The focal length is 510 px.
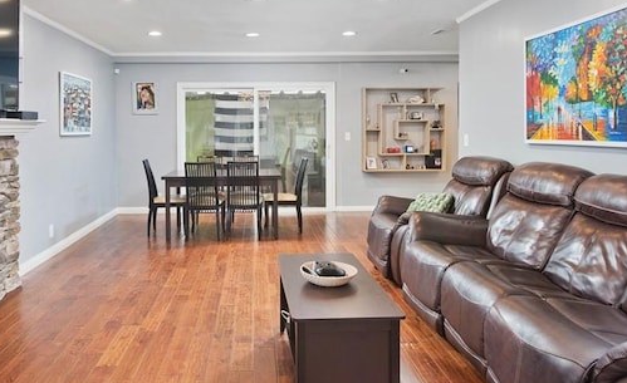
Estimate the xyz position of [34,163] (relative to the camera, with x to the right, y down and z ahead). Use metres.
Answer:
(-2.60, -0.26, 4.62)

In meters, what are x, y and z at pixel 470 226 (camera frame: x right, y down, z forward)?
(1.14, 0.25, 3.76)

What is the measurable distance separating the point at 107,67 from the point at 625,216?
22.0ft

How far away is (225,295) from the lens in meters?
3.90

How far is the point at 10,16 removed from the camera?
3497 mm

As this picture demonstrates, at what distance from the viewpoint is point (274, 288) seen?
4.10 m

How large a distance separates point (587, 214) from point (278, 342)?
192 centimetres

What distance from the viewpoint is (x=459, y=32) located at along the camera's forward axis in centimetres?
570

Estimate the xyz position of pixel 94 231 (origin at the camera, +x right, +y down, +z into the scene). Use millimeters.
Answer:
(-2776, 510, 6350)

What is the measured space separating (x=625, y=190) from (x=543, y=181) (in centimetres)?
69

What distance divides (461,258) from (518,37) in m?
2.10

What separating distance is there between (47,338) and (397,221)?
2734 millimetres

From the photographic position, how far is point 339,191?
8015 mm

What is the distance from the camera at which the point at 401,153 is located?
7842 mm

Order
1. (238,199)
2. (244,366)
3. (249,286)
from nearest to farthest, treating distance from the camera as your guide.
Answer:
(244,366) → (249,286) → (238,199)

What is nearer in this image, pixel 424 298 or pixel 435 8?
pixel 424 298

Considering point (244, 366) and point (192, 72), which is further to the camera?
point (192, 72)

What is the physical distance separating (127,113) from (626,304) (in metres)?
6.99

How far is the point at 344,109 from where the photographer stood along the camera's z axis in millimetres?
7879

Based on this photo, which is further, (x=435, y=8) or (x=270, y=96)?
(x=270, y=96)

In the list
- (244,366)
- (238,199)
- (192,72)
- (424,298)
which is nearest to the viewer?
(244,366)

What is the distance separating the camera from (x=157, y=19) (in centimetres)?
512

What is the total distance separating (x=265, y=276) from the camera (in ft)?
14.5
